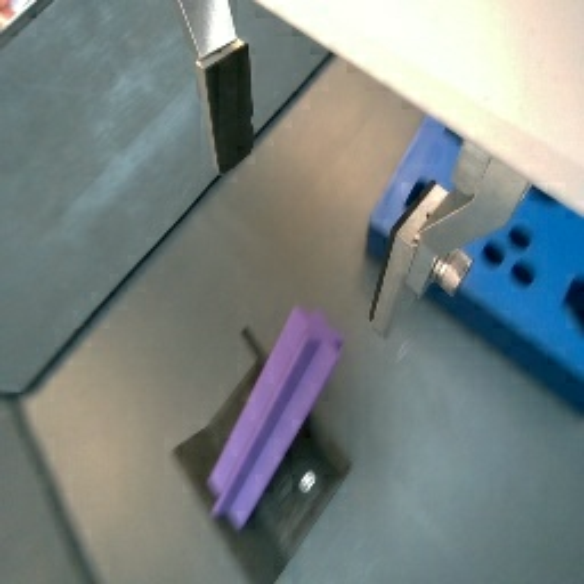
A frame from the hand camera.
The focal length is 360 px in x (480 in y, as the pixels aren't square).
- depth to the spot at pixel (x=229, y=359): 0.375 metres
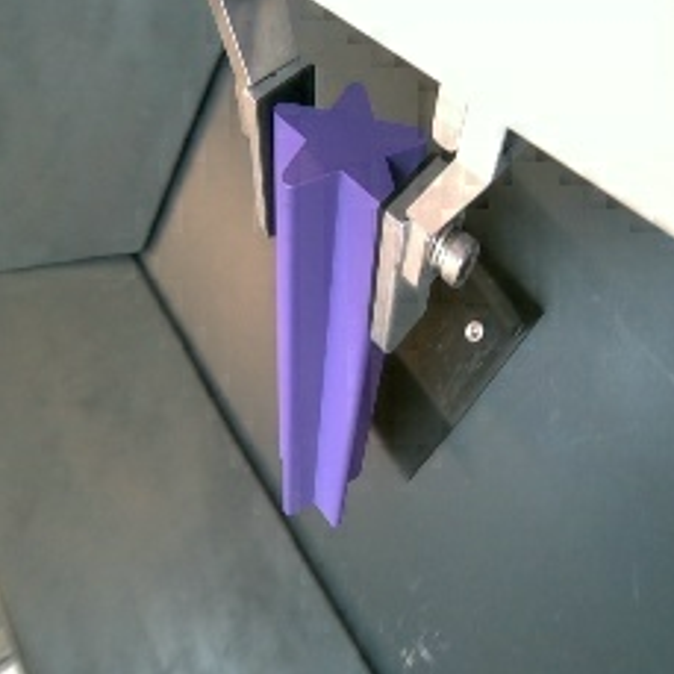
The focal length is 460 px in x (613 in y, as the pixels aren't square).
- depth to the spot at pixel (x=590, y=354): 0.266 metres
